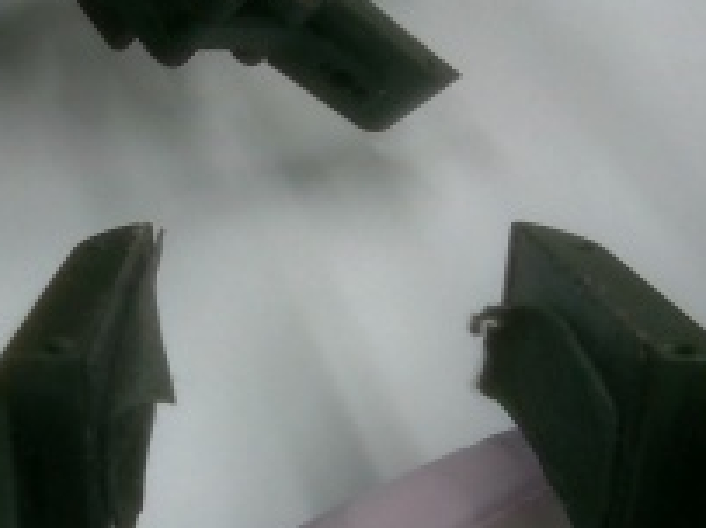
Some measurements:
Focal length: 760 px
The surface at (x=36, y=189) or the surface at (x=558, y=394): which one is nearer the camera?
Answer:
the surface at (x=558, y=394)
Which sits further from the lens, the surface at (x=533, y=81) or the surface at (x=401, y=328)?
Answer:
the surface at (x=533, y=81)
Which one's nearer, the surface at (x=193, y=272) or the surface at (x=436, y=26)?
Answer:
the surface at (x=193, y=272)
